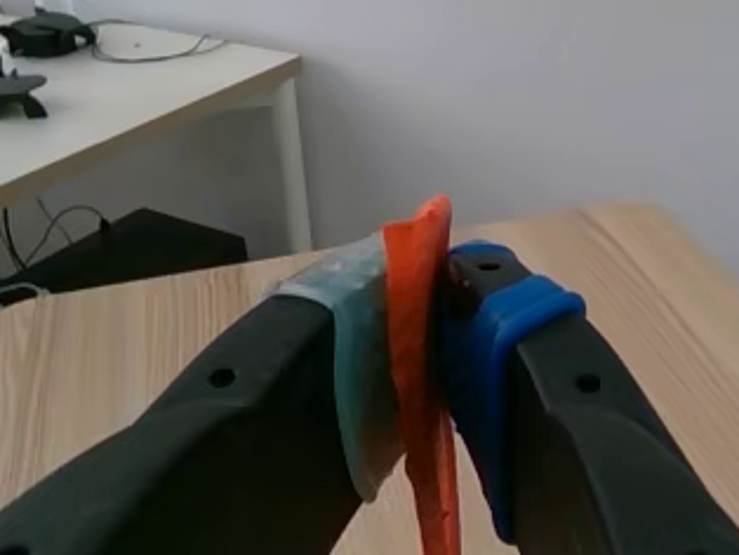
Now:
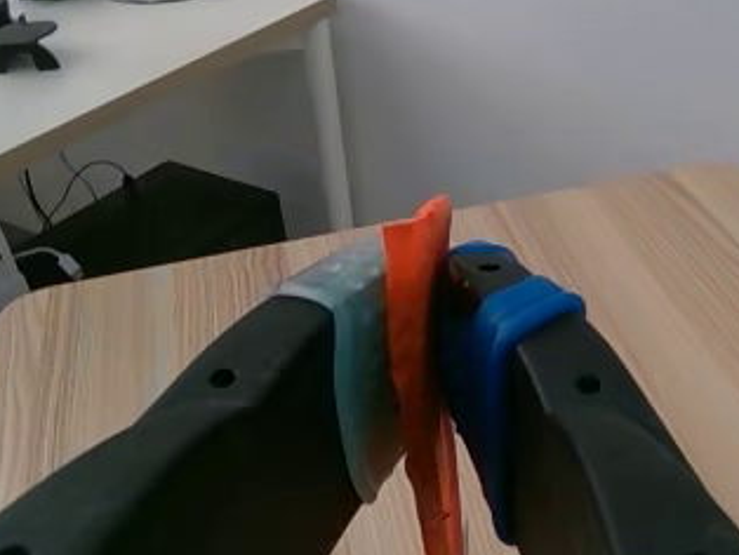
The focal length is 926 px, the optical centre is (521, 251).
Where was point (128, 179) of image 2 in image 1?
[104, 224]
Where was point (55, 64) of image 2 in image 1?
[43, 113]
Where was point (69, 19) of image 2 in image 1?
[56, 75]
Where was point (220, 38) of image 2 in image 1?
[193, 93]
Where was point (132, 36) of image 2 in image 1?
[114, 90]
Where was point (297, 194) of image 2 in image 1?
[262, 237]
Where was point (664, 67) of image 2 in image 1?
[592, 122]
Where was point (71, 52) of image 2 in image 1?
[58, 103]
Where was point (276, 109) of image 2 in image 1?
[244, 160]
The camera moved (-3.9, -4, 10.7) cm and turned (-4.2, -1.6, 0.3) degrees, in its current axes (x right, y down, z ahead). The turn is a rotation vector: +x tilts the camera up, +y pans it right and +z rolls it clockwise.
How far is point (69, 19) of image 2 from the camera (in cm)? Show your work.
Match in image 1: (56, 75)
Lens distortion: small
Without the rotation = (56, 75) rotated by (4.2, 1.6, -0.3) degrees = (79, 9)
Parallax in x = 79 − 69 = 10 px
Pixels from centre = 79 − 521 = -442 px
Depth = (focal length × move right − pixels from centre × move ahead) / parallax = (926 × (-3.9) − (-442) × 10.7) / 10 = (-3611.4 − (-4729.4)) / 10 = 1118 / 10 = 111.8 cm
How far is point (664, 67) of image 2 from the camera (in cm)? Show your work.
Match in image 1: (592, 122)
Lens distortion: small
Without the rotation = (592, 122) rotated by (4.2, 1.6, -0.3) degrees = (618, 51)
Parallax in x = 618 − 664 = -46 px
Pixels from centre = 618 − 521 = 97 px
Depth = (focal length × move right − pixels from centre × move ahead) / parallax = (926 × (-3.9) − 97 × 10.7) / (-46) = (-3611.4 − 1037.9) / (-46) = -4649.3 / (-46) = 101.1 cm
